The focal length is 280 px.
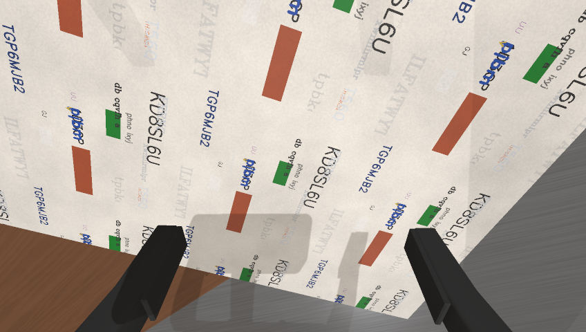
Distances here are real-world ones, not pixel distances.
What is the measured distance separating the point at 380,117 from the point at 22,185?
7.43 inches

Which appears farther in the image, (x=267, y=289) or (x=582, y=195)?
(x=267, y=289)

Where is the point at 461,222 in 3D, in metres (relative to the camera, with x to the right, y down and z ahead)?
(0.092, 0.031, 0.154)

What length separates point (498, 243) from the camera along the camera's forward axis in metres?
0.162

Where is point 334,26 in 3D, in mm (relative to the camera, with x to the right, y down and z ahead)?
(16, -53, 107)

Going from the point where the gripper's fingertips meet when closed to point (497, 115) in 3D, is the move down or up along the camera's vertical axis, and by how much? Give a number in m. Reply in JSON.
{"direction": "up", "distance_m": 0.047}

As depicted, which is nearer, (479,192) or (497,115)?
(497,115)

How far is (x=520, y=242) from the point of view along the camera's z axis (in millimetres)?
160

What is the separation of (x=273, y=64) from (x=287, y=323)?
18.4cm

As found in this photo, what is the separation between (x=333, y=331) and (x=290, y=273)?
73mm

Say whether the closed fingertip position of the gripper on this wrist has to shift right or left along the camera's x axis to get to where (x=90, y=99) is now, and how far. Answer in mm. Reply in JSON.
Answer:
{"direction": "left", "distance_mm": 91}

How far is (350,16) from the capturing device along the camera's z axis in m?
0.105

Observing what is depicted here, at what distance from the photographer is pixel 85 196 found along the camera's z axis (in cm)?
15.4

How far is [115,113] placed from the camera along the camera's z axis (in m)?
0.129

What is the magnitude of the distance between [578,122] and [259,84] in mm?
139

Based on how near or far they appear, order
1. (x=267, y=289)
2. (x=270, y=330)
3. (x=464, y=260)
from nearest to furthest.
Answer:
(x=464, y=260), (x=267, y=289), (x=270, y=330)

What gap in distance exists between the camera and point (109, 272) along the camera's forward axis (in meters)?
0.187

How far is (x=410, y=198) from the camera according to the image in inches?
5.78

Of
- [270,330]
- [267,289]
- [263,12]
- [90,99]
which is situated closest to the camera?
[263,12]

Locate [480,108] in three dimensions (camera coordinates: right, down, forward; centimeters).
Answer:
(8.0, -2.5, 12.1)

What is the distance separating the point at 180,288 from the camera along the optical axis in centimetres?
19.2

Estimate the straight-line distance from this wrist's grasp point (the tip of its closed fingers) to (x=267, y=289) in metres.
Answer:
0.108

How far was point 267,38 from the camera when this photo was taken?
0.361 ft

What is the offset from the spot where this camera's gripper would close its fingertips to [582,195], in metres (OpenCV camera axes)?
(0.146, -0.010, 0.042)

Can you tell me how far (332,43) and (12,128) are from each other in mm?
154

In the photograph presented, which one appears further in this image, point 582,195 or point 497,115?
point 582,195

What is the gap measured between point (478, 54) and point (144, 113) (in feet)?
0.466
